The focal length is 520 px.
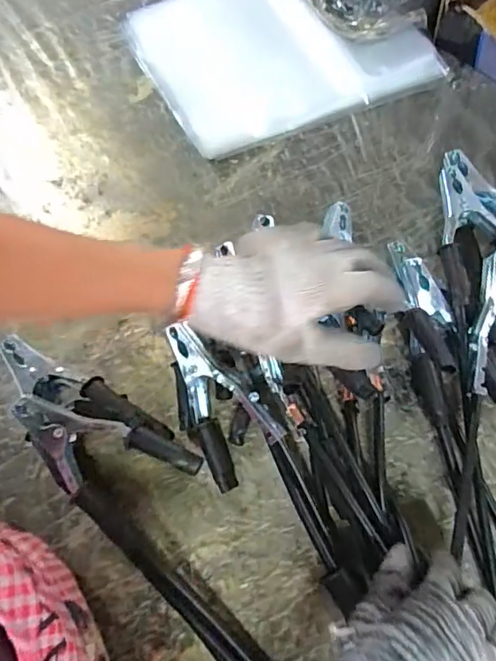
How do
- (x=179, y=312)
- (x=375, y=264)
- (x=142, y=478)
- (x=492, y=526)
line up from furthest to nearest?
(x=142, y=478) > (x=492, y=526) > (x=375, y=264) > (x=179, y=312)

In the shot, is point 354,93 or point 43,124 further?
point 43,124

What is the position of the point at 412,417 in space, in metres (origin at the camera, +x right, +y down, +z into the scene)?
(0.150, 0.077, 0.465)

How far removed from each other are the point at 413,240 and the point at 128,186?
0.320m

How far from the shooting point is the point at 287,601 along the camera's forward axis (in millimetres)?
439

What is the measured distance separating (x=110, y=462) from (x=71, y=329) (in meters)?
0.136

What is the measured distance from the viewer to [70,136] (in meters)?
0.633

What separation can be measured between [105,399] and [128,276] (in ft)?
0.596

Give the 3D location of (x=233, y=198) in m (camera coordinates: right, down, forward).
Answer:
(-0.013, -0.147, 0.567)

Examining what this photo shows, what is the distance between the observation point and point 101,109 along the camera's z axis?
0.638m

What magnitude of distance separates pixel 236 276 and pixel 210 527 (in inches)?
9.47

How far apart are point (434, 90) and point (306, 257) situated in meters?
0.366

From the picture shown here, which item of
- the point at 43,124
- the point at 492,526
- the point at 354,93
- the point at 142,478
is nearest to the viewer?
the point at 492,526

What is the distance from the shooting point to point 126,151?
612 mm

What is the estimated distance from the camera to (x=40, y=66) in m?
0.675

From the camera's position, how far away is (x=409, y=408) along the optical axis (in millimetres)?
468

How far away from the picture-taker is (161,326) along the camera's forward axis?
20.97 inches

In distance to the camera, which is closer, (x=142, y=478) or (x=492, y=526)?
(x=492, y=526)

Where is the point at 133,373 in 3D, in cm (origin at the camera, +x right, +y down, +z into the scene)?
(-10.5, 3.8, 52.1)

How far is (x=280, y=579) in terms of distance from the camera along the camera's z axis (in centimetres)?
44.5

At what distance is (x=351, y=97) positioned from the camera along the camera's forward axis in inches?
22.67

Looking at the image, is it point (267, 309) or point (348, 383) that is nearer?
point (267, 309)

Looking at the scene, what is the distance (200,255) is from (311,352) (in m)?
0.097
